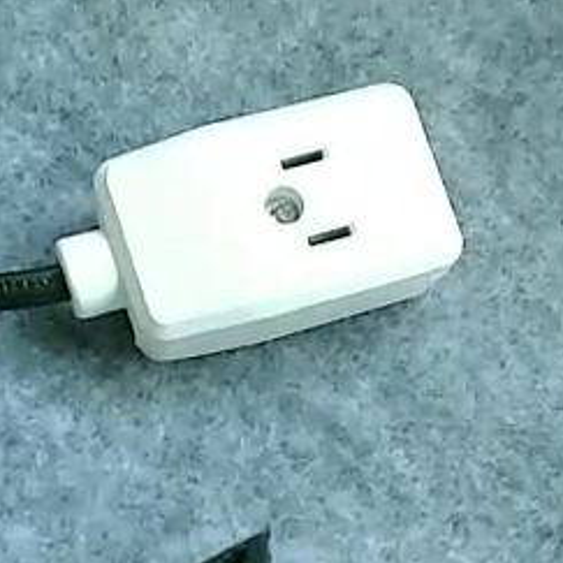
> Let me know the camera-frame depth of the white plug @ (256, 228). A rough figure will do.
0.15 m
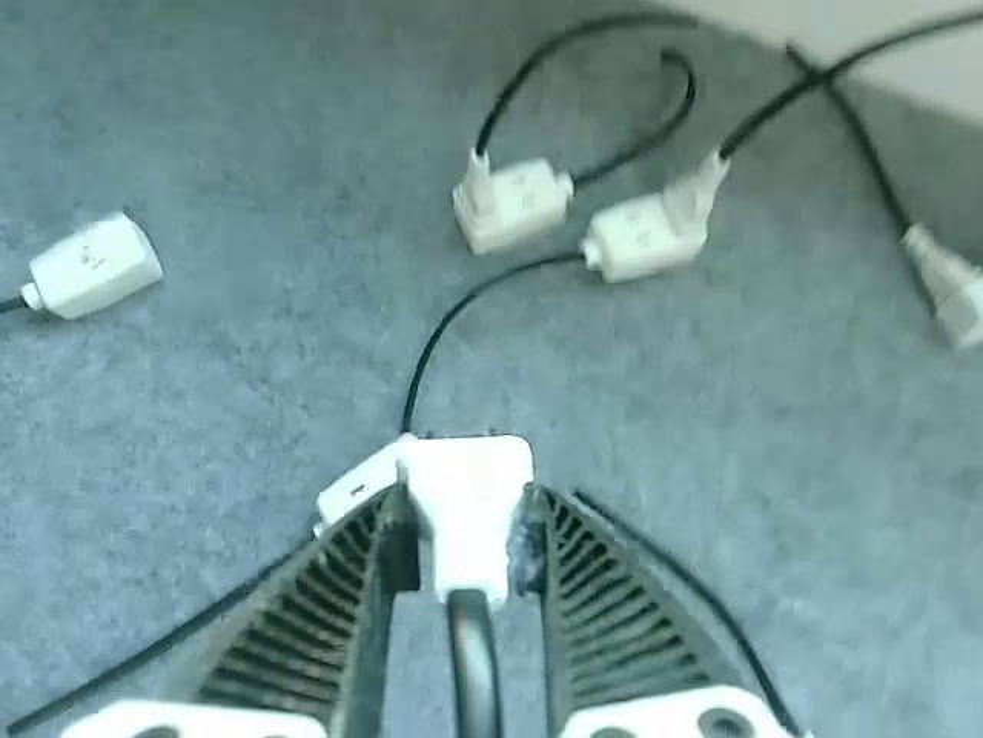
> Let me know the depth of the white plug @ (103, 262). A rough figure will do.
0.32 m
